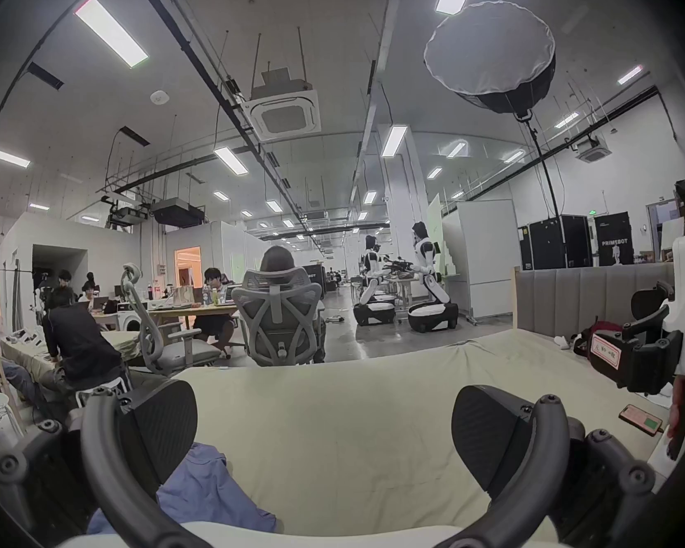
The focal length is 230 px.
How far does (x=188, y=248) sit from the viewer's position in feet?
20.82

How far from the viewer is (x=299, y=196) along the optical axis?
8298mm

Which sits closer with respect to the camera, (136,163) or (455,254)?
(455,254)

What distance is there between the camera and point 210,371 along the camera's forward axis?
3.412ft

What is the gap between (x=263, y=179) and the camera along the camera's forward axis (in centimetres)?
685.6

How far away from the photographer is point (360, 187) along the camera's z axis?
25.450 ft

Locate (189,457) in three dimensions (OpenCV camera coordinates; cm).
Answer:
(-37.8, 47.4, 38.5)

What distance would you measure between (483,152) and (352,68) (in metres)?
5.37

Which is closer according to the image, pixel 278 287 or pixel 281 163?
pixel 278 287

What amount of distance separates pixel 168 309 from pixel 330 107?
5520mm

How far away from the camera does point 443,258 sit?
3.57 m

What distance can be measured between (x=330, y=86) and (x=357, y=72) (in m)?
0.69

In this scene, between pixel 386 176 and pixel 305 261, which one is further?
pixel 305 261

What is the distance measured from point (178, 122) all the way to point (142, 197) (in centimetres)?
271.4

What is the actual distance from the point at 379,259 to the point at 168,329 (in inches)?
131.68

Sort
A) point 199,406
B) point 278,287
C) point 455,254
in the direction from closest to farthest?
point 199,406
point 278,287
point 455,254

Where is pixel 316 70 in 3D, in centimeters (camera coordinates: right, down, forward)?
(-42.5, -411.3, 355.6)

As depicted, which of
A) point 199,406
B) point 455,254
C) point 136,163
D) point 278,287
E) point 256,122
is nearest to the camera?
point 199,406

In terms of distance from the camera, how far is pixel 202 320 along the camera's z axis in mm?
2455

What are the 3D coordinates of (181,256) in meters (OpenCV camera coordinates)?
(-5.258, -0.593, 6.456)

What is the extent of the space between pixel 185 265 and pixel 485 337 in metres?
7.93

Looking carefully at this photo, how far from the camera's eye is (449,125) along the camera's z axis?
5653 mm

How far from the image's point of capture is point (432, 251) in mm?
3002
